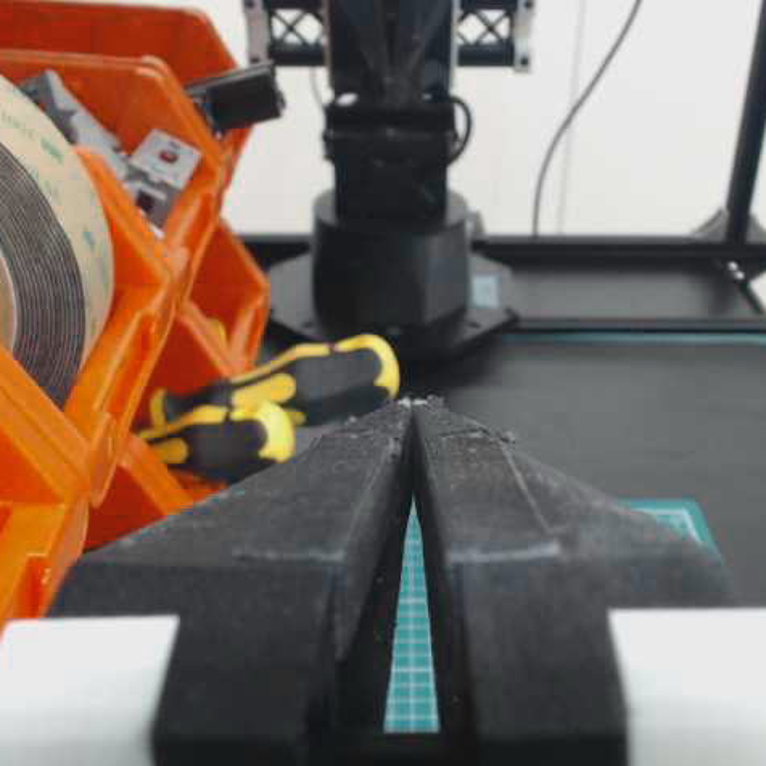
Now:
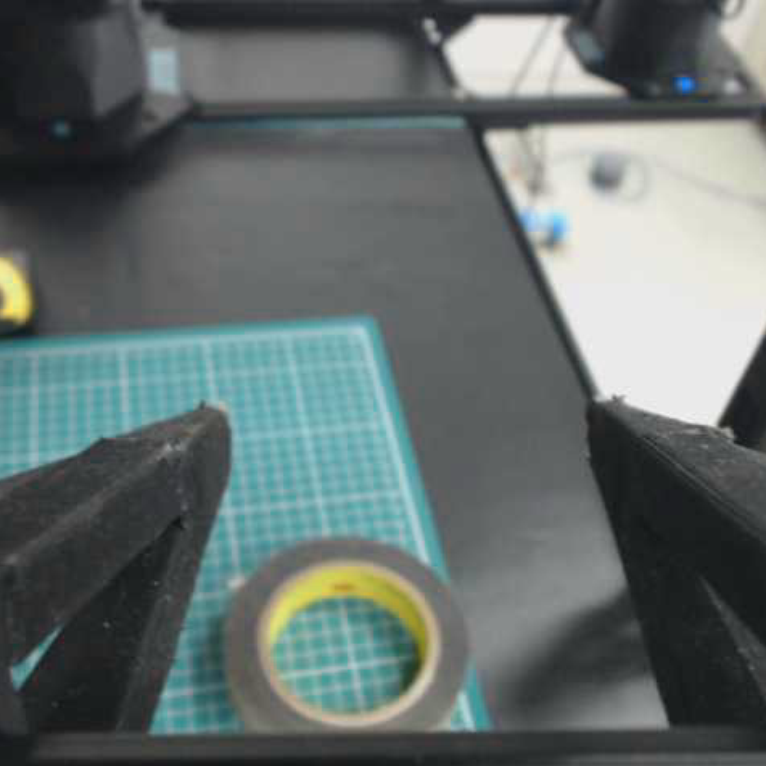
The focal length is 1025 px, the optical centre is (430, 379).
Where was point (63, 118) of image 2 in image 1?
[395, 323]
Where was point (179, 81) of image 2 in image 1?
[499, 299]
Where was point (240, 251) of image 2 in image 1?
[558, 439]
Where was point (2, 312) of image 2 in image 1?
[378, 381]
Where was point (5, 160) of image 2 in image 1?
hidden
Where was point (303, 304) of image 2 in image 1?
[622, 488]
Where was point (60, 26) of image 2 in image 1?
[405, 238]
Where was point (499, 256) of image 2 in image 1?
out of view
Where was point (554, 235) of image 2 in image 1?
out of view
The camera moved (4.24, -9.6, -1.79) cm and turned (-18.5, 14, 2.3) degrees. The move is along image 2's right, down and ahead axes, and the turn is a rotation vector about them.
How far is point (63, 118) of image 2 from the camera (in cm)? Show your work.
Same point in image 1: (395, 323)
Lens distortion: small
Without the rotation = (395, 323) rotated by (18.5, -14, -2.3) degrees = (112, -32)
Parallax in y = -32 - 118 = -150 px
Pixels from centre = -32 - 379 = -411 px
Depth = (focal length * move down - pixels from centre * move ahead) / parallax = (1025 * (-9.6) - (-411) * (-1.79)) / (-150) = (-9840 - 735.69) / (-150) = -10575.69 / (-150) = 70.5 cm
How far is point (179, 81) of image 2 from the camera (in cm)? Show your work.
Same point in image 1: (499, 299)
Lens distortion: small
Without the rotation = (499, 299) rotated by (18.5, -14, -2.3) degrees = (229, -59)
Parallax in y = -59 - 81 = -140 px
Pixels from centre = -59 - 379 = -438 px
Depth = (focal length * move down - pixels from centre * move ahead) / parallax = (1025 * (-9.6) - (-438) * (-1.79)) / (-140) = (-9840 - 784.02) / (-140) = -10624.02 / (-140) = 75.9 cm
